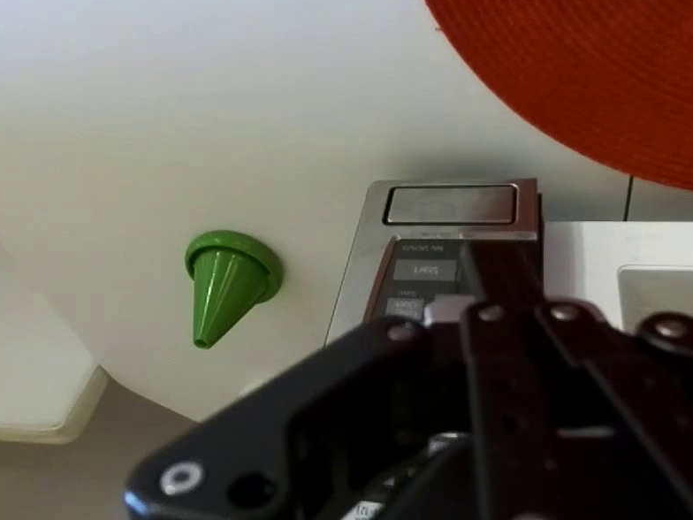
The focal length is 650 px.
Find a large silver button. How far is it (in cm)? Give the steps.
Pixel: (451, 204)
Edges: (386, 206), (515, 204)
Size in pixels = √((515 − 386)² + (206 − 204)²) = 129 px
True size ≈ 6.4 cm
Depth = focal length × true size / size in pixels = 650 × 6.4 / 129 = 32.2 cm
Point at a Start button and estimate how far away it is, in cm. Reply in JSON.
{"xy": [425, 269], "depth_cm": 29.5}
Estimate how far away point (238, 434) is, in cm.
9.3
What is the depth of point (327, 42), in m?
0.321
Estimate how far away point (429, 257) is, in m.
0.300
